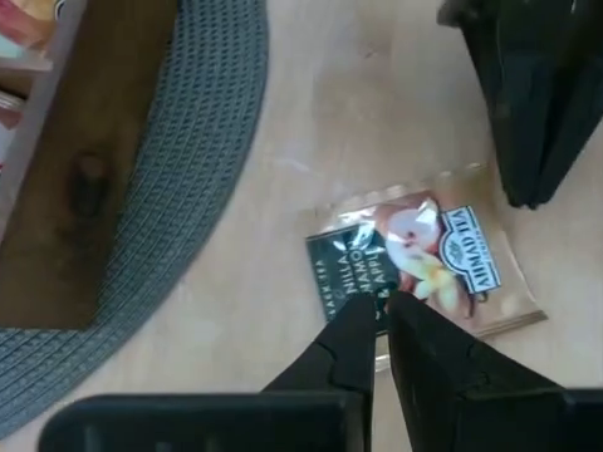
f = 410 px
The pale beige tea sachet at x=422, y=263 and the point at x=308, y=148 are 6.7cm apart.
From the lens, the pale beige tea sachet at x=422, y=263 is about 15.4cm away.
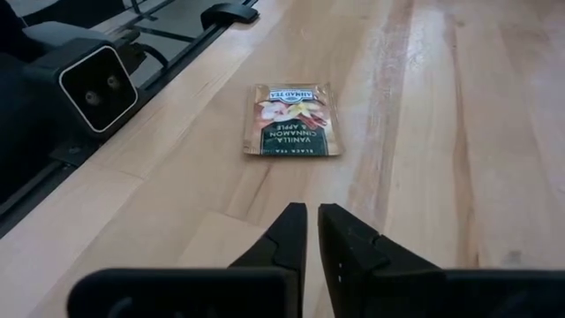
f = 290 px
The point at x=154, y=186 and the beige sachet at x=292, y=120 are 9.9cm apart.
From the lens, the beige sachet at x=292, y=120 is about 20.3cm away.
